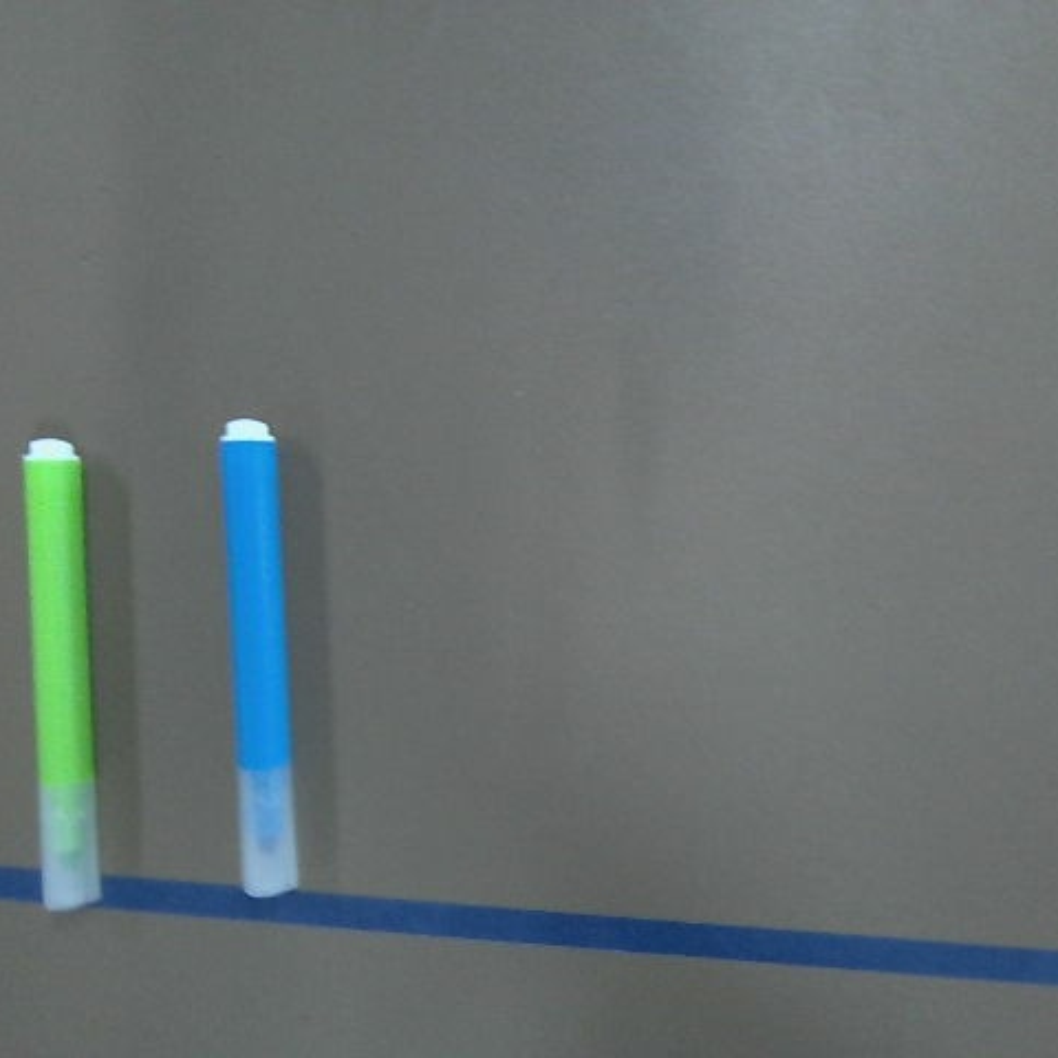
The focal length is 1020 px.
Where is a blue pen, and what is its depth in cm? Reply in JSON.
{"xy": [247, 446], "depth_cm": 28.6}
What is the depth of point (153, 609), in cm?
30.3
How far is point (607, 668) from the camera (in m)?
0.296
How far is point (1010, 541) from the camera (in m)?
0.290
